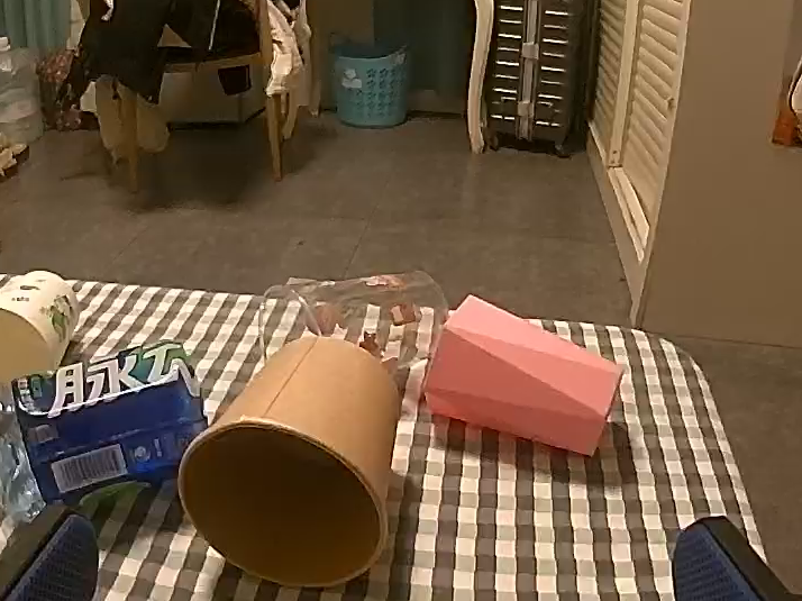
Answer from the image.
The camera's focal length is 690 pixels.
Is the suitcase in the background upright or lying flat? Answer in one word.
Upright
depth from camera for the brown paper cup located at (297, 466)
13.2 inches
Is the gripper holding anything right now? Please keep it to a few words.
No, it's holding nothing
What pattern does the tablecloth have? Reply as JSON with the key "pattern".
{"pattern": "checkered"}
